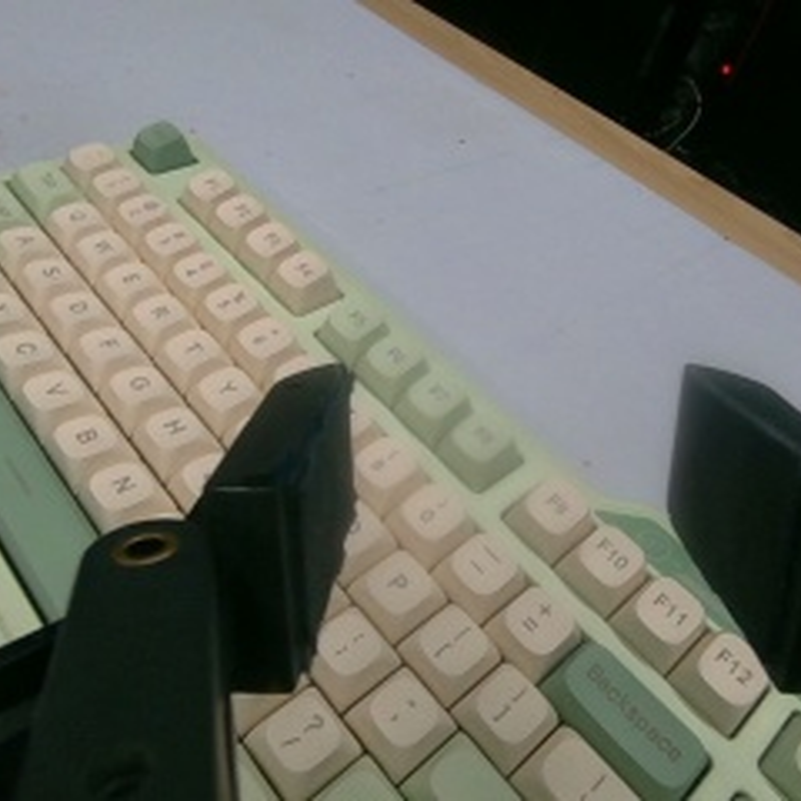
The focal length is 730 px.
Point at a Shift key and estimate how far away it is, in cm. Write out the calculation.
Location: (605, 705)
Edge pixels: (602, 750), (654, 698)
Size in the image = sqrt((654 - 602)**2 + (750 - 698)**2) = 74 px
True size ~ 1.6 cm
Distance from the camera = focal length * true size / size in the image = 730 * 1.6 / 74 = 15.8 cm
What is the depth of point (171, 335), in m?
0.218
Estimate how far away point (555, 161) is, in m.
0.419
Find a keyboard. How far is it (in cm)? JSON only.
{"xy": [65, 305], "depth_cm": 21.5}
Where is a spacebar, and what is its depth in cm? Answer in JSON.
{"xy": [28, 505], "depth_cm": 17.0}
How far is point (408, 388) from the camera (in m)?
0.213
